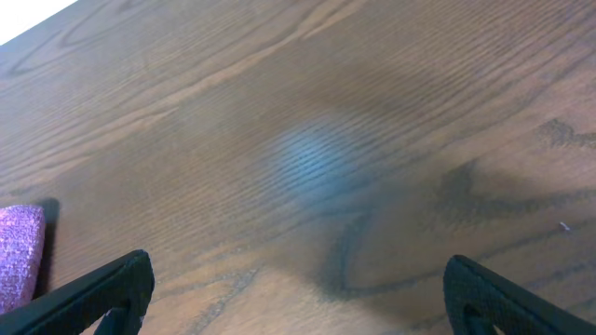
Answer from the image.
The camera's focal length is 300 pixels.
Distance from the claw tips to the cloth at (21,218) is estimated at 292 mm.
